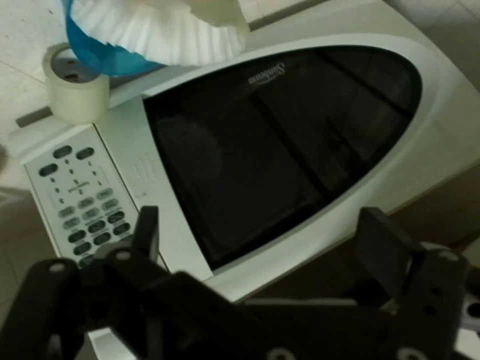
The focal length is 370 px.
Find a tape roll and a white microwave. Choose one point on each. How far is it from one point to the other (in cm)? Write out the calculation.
Tape roll: pixel (76, 92), depth ~ 31.8 cm
White microwave: pixel (184, 220), depth ~ 30.9 cm
Offset in the image plane ~ 14.4 cm
Depth offset = 31.8 - 30.9 = 0.9 cm
Distance = sqrt(offset in the image plane**2 + depth offset**2) = sqrt(14.4**2 + 0.9**2) = 14.4 cm
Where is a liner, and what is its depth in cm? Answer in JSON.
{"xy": [170, 37], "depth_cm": 26.2}
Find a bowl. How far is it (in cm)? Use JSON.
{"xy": [102, 55], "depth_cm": 31.0}
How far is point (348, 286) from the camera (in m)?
0.718
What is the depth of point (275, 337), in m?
0.073
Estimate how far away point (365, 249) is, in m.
0.152
